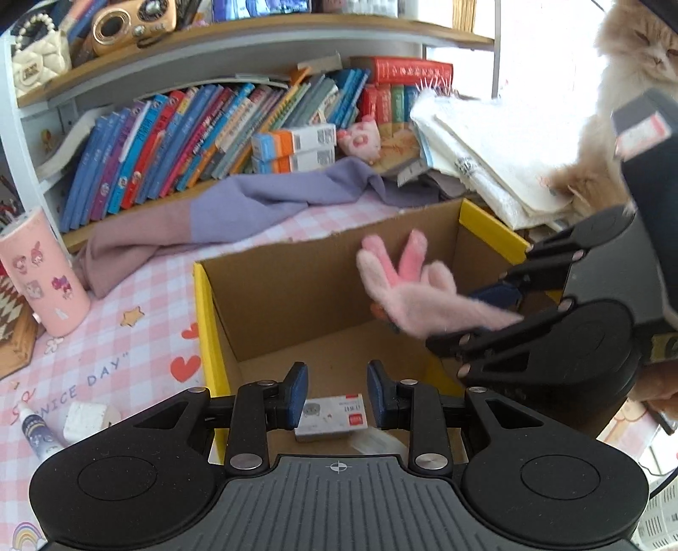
* **the spot at <323, 418> distance from lens:** 22.3 cm.
* **the spot at <570, 465> vs the spot at <115, 253> nearer:** The spot at <570, 465>.
* **how much farther the spot at <94, 146> is than the spot at <319, 332>:** 8.8 cm.
* **measured depth of the spot at <559, 203>:** 37.9 cm.
* **sensor-to-spot at <380, 61> distance:** 52.5 cm.
